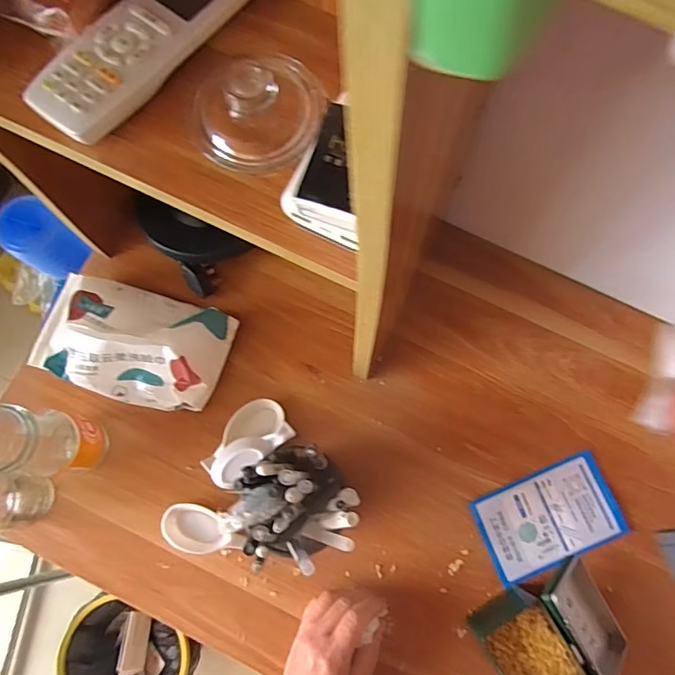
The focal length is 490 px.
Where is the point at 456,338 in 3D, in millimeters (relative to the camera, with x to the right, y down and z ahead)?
(131, 3, 522)

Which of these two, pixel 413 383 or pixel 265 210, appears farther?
pixel 413 383

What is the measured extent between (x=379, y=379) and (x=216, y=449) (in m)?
0.181

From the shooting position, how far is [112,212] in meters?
0.539

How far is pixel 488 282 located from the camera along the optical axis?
54.1 centimetres

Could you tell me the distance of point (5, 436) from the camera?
1.462 ft

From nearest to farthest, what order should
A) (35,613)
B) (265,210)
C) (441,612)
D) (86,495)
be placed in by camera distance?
(265,210), (441,612), (86,495), (35,613)

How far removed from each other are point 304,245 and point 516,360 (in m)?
0.307

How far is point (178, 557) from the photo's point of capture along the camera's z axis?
46.4 centimetres

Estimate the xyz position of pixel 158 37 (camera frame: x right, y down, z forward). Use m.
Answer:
(-0.108, -0.182, 0.318)

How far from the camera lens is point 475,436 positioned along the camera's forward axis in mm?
494

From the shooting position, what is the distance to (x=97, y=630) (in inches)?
36.00

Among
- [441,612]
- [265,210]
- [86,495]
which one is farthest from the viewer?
[86,495]

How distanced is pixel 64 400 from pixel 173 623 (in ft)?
0.829

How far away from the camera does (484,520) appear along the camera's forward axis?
0.466 meters

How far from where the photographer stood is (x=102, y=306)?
0.502 meters

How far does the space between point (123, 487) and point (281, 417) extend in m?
0.175

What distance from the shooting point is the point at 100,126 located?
1.019 feet

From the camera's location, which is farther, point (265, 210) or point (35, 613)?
point (35, 613)

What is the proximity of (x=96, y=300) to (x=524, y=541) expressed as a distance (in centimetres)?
49.2

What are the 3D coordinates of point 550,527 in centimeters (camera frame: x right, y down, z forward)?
(21.6, 19.3, 46.7)

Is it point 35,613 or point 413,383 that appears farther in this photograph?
point 35,613

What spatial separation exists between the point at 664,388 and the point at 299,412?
1.192ft
